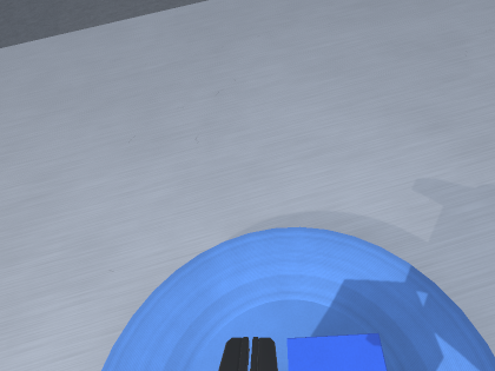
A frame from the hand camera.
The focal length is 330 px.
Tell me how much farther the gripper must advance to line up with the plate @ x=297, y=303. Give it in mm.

Roughly 81 mm.

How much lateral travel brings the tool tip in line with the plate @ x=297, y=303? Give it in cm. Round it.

2 cm right.

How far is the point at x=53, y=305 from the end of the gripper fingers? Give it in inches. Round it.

Roughly 7 in.

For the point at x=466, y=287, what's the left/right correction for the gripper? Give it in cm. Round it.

11 cm right.

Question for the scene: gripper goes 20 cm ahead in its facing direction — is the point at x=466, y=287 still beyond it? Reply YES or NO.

NO.

